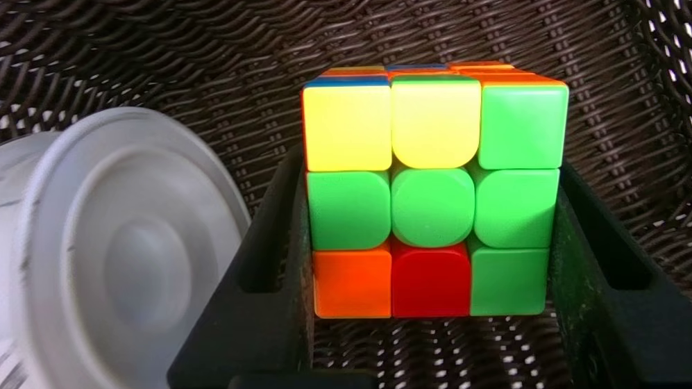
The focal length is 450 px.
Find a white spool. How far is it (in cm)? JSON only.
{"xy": [97, 258], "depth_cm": 11.5}
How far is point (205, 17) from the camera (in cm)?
16.9
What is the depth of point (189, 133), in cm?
16.3
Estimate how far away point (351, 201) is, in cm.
10.7
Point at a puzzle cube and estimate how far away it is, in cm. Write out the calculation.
Position in the image: (433, 189)
Edges: (391, 207), (474, 207)
Size in the image = 474 - 391 = 83 px
Physical size ≈ 2.0 cm
Distance from the camera = focal length * physical size / size in the image = 450 * 2.0 / 83 = 10.8 cm
